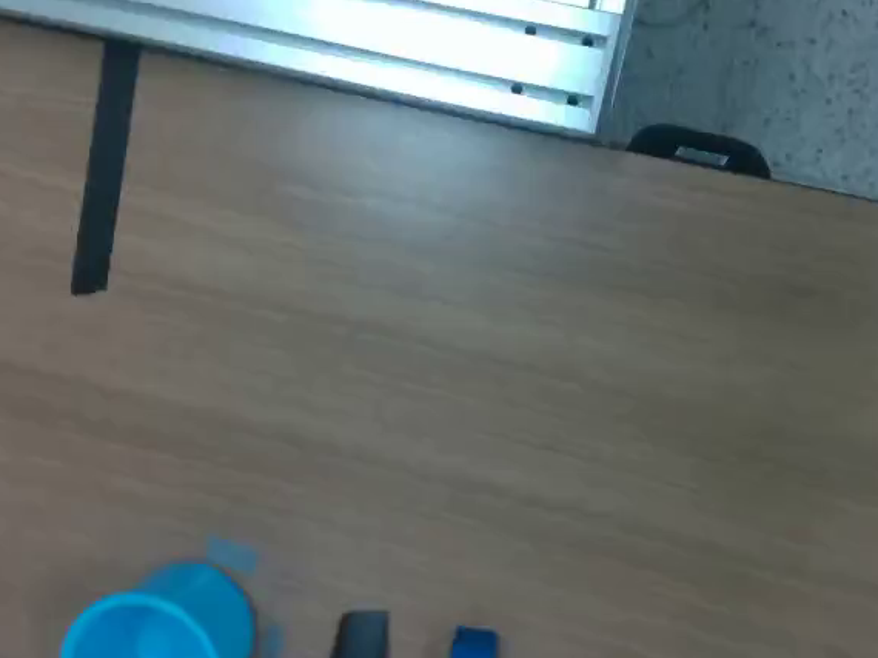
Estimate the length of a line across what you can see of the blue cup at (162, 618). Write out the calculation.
True size: about 10.3 cm
Opposite edges: (77, 618), (253, 618)
Size in pixels = 253 - 77 = 176 px
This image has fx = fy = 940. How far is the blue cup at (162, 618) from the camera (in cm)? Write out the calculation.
Depth = focal length * true size / size in pixels = 940 * 10.3 / 176 = 55.0 cm
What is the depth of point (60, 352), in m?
0.60
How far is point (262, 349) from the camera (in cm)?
58.4
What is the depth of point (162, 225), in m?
0.58
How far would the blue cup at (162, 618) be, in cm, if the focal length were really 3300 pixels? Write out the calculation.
Depth = focal length * true size / size in pixels = 3300 * 10.3 / 176 = 193.1 cm
